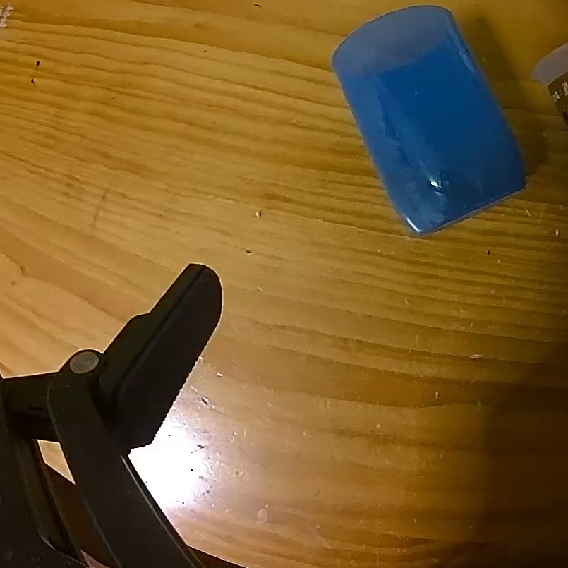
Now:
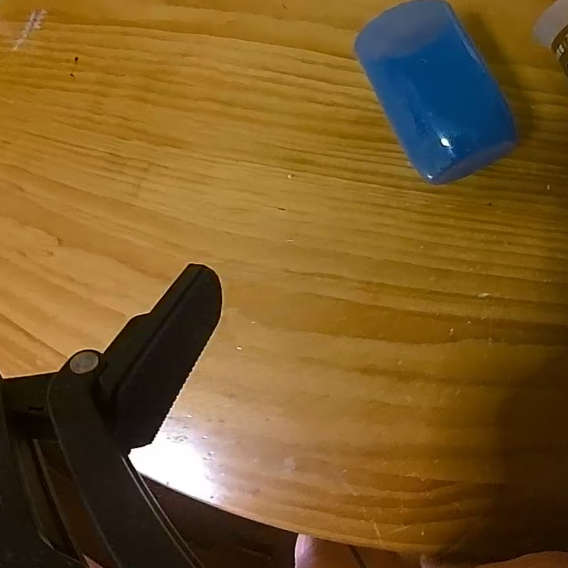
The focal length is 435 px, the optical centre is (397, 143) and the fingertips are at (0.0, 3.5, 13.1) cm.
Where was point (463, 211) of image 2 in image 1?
[458, 260]
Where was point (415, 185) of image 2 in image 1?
[405, 229]
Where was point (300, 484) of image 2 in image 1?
[274, 535]
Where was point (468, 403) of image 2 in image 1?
[451, 468]
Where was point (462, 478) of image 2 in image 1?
[442, 537]
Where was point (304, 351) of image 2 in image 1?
[276, 408]
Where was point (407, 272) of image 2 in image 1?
[390, 329]
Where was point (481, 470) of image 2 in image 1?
[463, 531]
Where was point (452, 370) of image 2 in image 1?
[436, 435]
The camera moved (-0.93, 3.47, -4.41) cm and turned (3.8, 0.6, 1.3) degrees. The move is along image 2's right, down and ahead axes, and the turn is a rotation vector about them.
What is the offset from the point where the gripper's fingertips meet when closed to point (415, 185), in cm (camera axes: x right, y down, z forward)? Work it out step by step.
Same point in image 1: (405, 229)
Lens distortion: small
With the camera's turn undone = (405, 229) rotated by (-3.8, -0.6, -1.3) degrees = (403, 259)
Disparity in y = 259 - 185 = 74 px
Pixels from centre = 259 - 143 = 116 px
Depth = (focal length × move down - pixels from centre × move ahead) / disparity = (435 × 3.47 - 116 × (-4.41)) / 74 = (1509.45 - (-511.56)) / 74 = 2021.01 / 74 = 27.3 cm
Right of the camera = (x - centre x) × depth / focal length = (415 - 397) × 27.3 / 435 = 1.1 cm
Down from the camera = (y - centre y) × depth / focal length = (185 - 143) × 27.3 / 435 = 2.6 cm
Offset = (right, down, depth) - fingertips = (1.1, 2.6, 27.3) - (0.0, 3.5, 13.1) = (1.1, -0.9, 14.2) cm
If I closed now, would that point be between the fingertips? no
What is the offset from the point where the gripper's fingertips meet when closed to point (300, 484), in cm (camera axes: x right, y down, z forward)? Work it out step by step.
Same point in image 1: (274, 535)
Lens distortion: too large to triangulate
Depth ≈ 19.5 cm
Right of the camera ≈ -5.7 cm
Down from the camera ≈ 20.2 cm
Offset = (right, down, depth) - fingertips = (-5.7, 20.2, 19.5) - (0.0, 3.5, 13.1) = (-5.7, 16.7, 6.4) cm
If I closed now, would that point be between the fingertips? no
